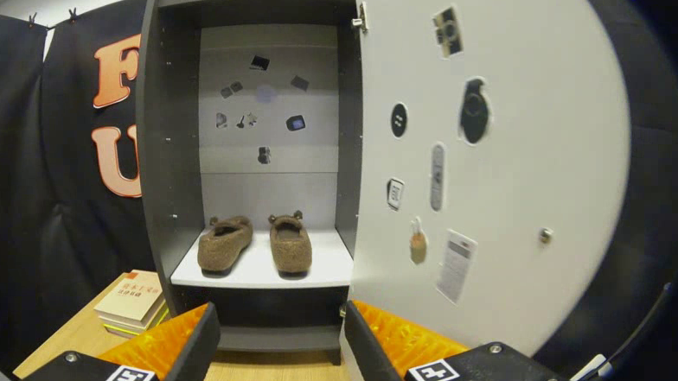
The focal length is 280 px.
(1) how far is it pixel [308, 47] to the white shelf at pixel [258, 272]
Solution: 61.1 cm
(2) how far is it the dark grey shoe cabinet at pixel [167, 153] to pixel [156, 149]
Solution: 4.3 cm
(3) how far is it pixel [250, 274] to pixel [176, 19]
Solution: 58.9 cm
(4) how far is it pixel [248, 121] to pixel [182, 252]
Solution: 38.6 cm
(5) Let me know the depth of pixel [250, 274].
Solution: 47.9 cm
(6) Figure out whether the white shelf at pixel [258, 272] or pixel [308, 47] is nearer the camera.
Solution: The white shelf at pixel [258, 272]
